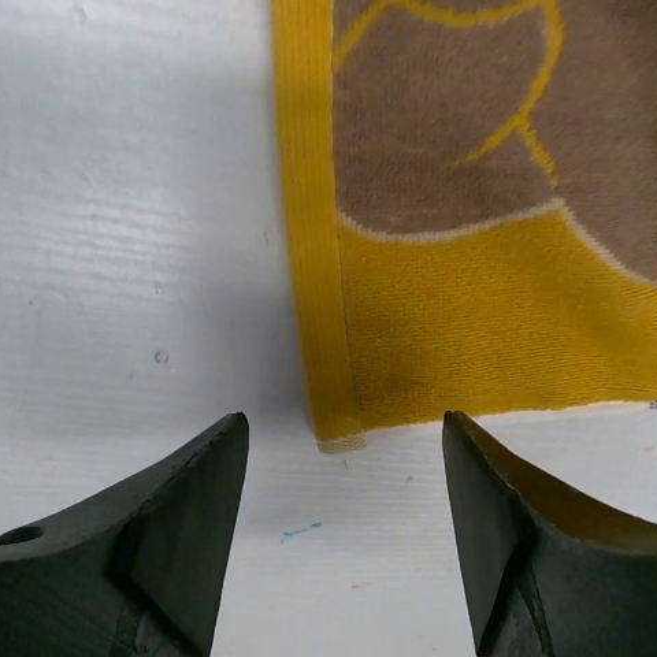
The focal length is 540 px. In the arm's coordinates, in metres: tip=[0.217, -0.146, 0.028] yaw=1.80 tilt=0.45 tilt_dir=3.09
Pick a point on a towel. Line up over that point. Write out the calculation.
Towel: pixel (545, 195)
Where the gripper would land: (341, 393)
Offset right in the picture: about 0.056 m
Offset up in the picture: about 0.059 m
Picture right, in the arm's axes = (cos(yaw), sin(yaw)) = (cos(1.80), sin(1.80)) = (-0.227, 0.974)
Picture up, in the arm's axes = (-sin(yaw), cos(yaw)) = (-0.974, -0.227)
Move = offset right * picture right + offset up * picture up = 0.056 * (-0.227, 0.974) + 0.059 * (-0.974, -0.227) = (-0.070, 0.041) m
New position = tip + move = (0.217, -0.146) + (-0.070, 0.041) = (0.147, -0.105) m
Length of the move = sqrt((-0.070)^2 + 0.041^2) = 0.081 m
Lined up before moving (within 0.02 m)? 0.081 >= 0.02, so no
